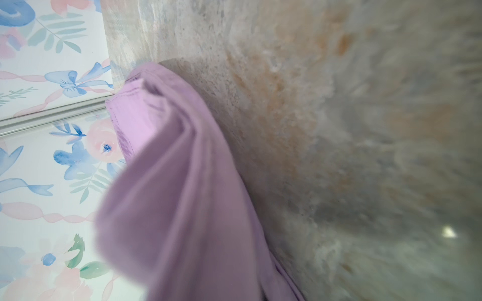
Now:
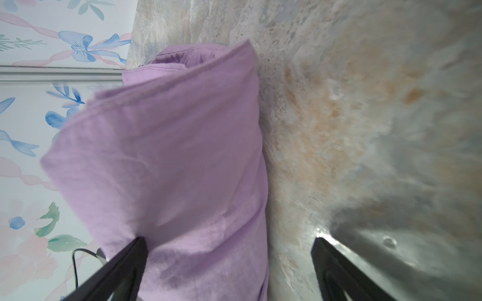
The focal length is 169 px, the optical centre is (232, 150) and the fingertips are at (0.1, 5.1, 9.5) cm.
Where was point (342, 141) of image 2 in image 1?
[294, 115]
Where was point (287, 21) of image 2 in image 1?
[214, 1]
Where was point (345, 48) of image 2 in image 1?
[268, 11]
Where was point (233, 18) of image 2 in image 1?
[172, 14]
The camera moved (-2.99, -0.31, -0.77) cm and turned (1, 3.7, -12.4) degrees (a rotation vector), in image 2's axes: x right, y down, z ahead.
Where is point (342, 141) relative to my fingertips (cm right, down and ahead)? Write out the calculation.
Same point in image 1: (294, 115)
Lens distortion: small
With the camera's turn undone = (294, 115) rotated by (-1, -3.7, 12.4) degrees = (287, 131)
Parallax in x = 287 - 342 = -55 px
Pixels from centre = 287 - 232 = 55 px
Depth = (focal length * move right - pixels from centre * move ahead) / parallax = (169 * (-2.99) - 55 * (-0.77)) / (-55) = (-505.31 - (-42.35)) / (-55) = -462.96 / (-55) = 8.4 cm
Right of the camera = (x - centre x) * depth / focal length = (342 - 232) * 8.4 / 169 = 5.5 cm
Down from the camera = (y - centre y) * depth / focal length = (141 - 150) * 8.4 / 169 = -0.4 cm
Offset = (right, down, depth) - fingertips = (5.5, -0.4, 8.4) - (0.1, 5.1, 9.5) = (5.4, -5.5, -1.1) cm
Would closing now pinch that exact spot? no
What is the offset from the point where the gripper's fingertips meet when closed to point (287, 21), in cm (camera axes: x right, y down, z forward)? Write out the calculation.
Same point in image 1: (214, 1)
Lens distortion: small
With the camera's turn undone = (214, 1) rotated by (-1, -3.7, 12.4) degrees = (235, 4)
Parallax in x = 235 - 287 = -52 px
Pixels from centre = 235 - 232 = 3 px
Depth = (focal length * move right - pixels from centre * move ahead) / parallax = (169 * (-2.99) - 3 * (-0.77)) / (-52) = (-505.31 - (-2.31)) / (-52) = -503 / (-52) = 9.7 cm
Right of the camera ≈ 3.2 cm
Down from the camera ≈ -6.9 cm
Offset = (right, down, depth) - fingertips = (3.2, -6.9, 9.7) - (0.1, 5.1, 9.5) = (3.1, -12.0, 0.2) cm
Would closing now pinch that exact spot? no
